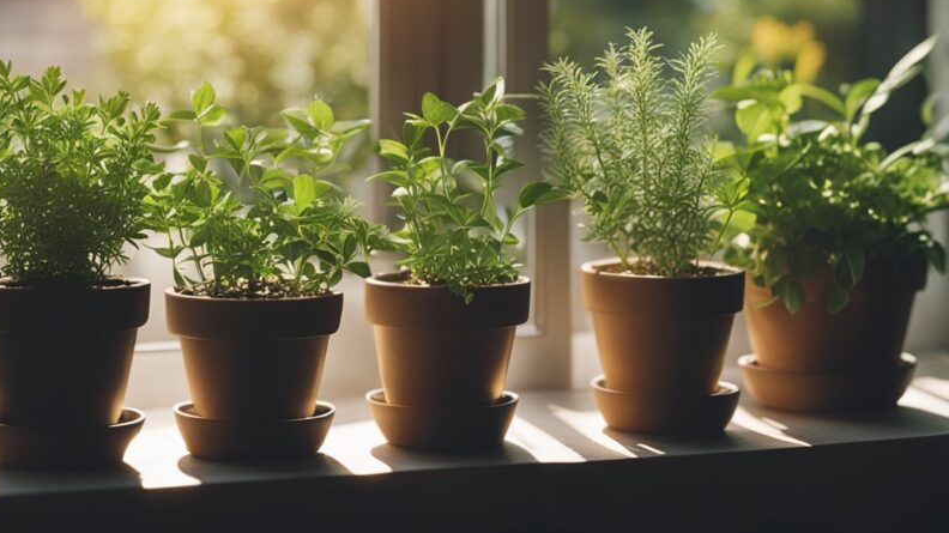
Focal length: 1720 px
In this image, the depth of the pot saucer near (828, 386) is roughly 127.4 centimetres.
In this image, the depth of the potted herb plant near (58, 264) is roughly 112.3 centimetres.
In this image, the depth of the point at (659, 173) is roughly 120.3 centimetres.
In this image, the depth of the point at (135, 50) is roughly 154.5 centimetres.
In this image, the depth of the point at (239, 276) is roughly 115.2 centimetres.
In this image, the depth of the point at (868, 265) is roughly 126.9 centimetres.
